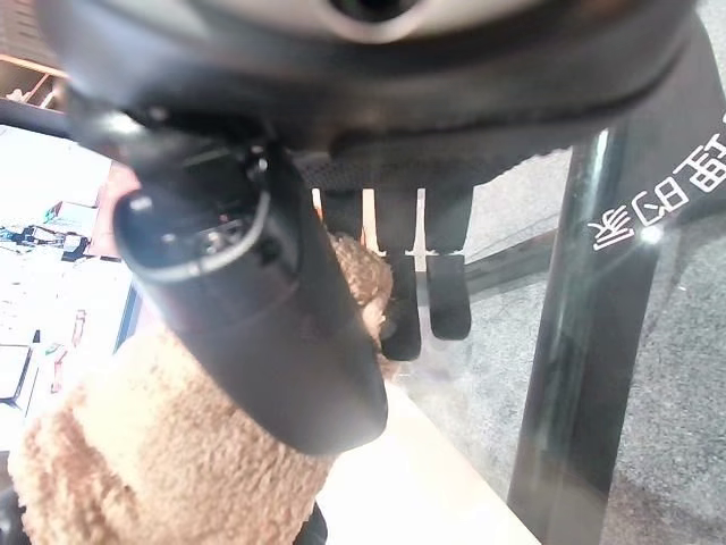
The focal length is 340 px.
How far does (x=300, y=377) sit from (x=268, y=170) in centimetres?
3.8

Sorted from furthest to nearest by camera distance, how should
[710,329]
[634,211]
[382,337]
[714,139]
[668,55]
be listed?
[710,329] > [634,211] > [714,139] > [382,337] > [668,55]

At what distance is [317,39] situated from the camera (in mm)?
39

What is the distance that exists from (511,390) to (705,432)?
0.324 meters

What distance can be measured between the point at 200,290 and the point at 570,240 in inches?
10.51

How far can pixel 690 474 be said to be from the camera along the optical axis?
42.9 cm

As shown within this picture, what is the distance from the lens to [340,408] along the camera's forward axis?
75 millimetres

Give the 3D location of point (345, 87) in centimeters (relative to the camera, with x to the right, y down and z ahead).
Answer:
(-0.2, -2.5, 4.4)

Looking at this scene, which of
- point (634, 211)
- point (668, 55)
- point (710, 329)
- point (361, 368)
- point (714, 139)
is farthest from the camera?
point (710, 329)

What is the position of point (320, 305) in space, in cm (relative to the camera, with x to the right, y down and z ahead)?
(-0.8, 0.4, 6.0)

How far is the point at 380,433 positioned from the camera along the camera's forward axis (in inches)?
3.52

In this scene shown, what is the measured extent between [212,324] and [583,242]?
261 millimetres

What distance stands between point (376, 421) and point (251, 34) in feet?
0.262

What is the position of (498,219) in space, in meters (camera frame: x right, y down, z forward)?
(0.310, -0.148, 0.781)

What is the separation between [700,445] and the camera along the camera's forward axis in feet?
1.397

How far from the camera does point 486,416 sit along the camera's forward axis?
772mm

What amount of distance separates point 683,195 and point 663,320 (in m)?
0.407

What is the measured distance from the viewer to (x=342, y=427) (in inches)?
3.10

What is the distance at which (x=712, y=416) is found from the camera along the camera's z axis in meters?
0.420

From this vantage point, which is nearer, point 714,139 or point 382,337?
point 382,337

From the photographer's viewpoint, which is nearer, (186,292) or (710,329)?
(186,292)

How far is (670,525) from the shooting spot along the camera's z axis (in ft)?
1.428
